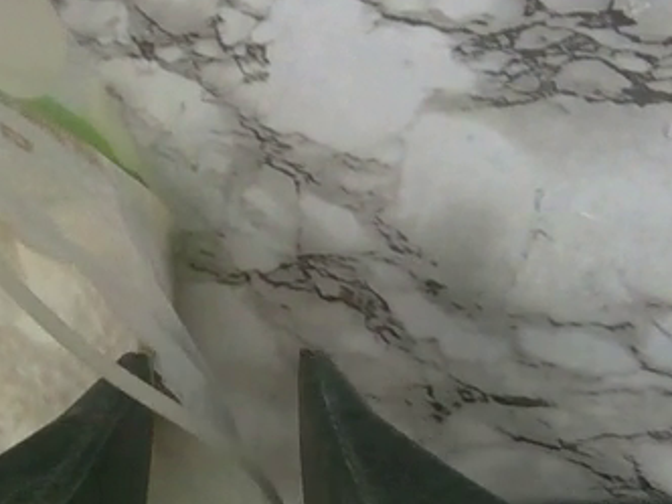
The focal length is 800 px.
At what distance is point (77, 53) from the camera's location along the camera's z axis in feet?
0.84

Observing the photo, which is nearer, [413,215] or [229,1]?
[413,215]

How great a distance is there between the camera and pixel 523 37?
0.623 ft

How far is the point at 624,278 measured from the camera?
0.568 feet

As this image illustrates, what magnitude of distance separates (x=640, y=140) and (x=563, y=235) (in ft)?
0.08

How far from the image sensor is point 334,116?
0.689ft

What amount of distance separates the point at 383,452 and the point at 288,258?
0.393 feet

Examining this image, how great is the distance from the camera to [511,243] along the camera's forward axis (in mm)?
185

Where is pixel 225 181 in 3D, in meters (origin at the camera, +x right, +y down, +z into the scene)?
(-0.031, -0.020, 0.223)

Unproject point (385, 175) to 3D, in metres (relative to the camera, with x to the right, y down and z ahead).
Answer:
(0.012, -0.019, 0.201)

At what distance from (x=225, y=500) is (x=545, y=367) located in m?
0.09

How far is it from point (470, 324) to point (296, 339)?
0.152ft

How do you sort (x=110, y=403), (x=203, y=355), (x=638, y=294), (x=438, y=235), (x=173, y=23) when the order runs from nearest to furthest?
(x=110, y=403), (x=638, y=294), (x=438, y=235), (x=203, y=355), (x=173, y=23)

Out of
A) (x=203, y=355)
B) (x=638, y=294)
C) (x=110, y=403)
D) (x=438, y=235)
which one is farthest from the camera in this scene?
(x=203, y=355)

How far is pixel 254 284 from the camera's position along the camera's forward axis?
8.47 inches

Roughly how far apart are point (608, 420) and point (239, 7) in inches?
5.81

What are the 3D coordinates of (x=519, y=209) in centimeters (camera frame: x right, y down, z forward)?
(4.1, -1.0, 18.5)

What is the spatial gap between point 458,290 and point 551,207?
0.03 m

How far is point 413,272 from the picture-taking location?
0.639 ft

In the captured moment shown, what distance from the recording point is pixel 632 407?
0.17 metres

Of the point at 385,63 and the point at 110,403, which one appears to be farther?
the point at 385,63

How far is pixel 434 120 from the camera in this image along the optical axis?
19.7 cm

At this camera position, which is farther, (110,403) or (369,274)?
(369,274)
